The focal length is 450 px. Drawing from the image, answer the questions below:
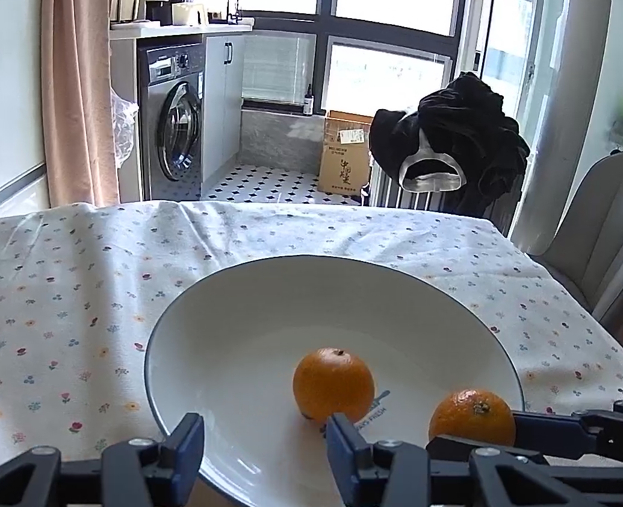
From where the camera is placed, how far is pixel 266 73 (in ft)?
8.948

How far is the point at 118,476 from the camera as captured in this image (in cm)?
7.4

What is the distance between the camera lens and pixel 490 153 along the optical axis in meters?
1.108

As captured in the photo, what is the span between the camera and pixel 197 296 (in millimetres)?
265

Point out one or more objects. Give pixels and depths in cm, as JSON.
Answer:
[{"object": "cardboard box", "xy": [347, 153], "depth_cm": 242.7}]

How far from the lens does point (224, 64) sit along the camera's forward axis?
2248mm

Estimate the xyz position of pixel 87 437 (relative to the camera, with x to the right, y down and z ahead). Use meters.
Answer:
(-0.118, 0.095, 0.200)

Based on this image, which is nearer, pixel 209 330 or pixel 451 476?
pixel 451 476

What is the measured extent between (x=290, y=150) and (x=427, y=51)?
1.094 m

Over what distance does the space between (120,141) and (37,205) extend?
42.9 centimetres

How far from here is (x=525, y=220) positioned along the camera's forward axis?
126.1 cm

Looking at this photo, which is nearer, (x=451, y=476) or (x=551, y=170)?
(x=451, y=476)

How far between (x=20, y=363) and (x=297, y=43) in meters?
2.765

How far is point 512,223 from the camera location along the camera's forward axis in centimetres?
131.3

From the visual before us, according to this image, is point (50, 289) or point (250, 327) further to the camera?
point (50, 289)

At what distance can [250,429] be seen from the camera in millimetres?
219

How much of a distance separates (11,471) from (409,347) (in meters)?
0.251

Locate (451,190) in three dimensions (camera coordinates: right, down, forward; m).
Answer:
(0.391, -0.182, 1.207)
